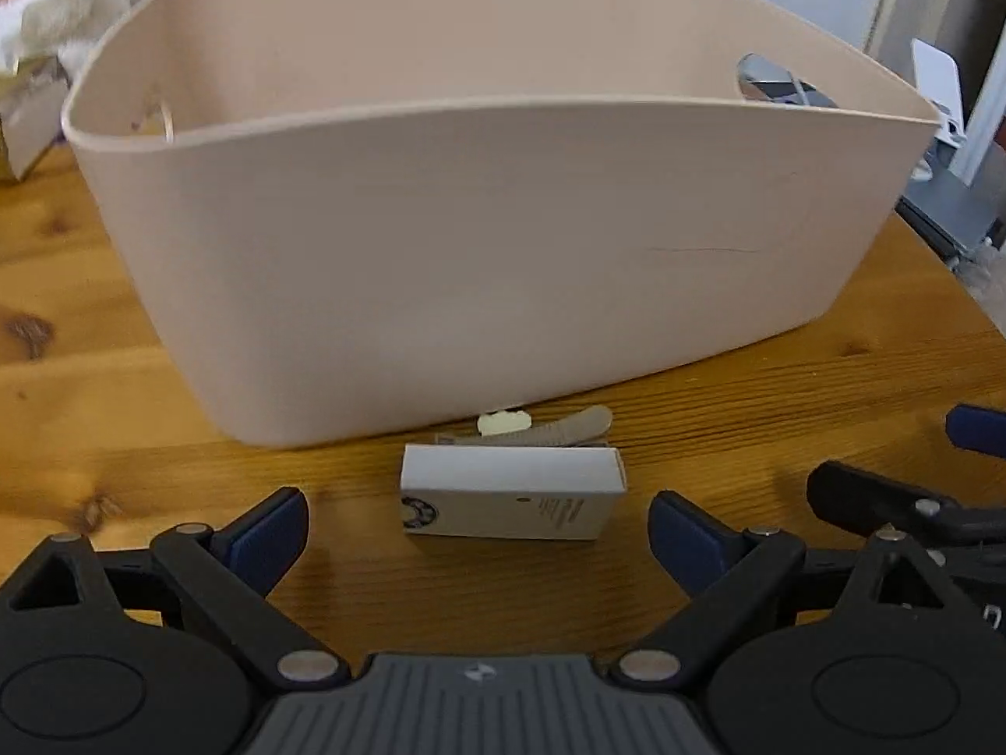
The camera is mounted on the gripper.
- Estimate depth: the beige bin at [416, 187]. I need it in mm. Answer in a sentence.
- The estimated depth of the beige bin at [416, 187] from the camera is 107 millimetres.
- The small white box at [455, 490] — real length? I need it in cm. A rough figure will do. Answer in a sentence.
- The length of the small white box at [455, 490] is about 6 centimetres.
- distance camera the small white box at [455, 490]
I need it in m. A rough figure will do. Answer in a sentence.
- Along the camera's viewing axis, the small white box at [455, 490] is 0.14 metres out.
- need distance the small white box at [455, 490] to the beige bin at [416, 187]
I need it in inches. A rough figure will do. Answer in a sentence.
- The straight-line distance between the small white box at [455, 490] and the beige bin at [416, 187] is 3 inches.
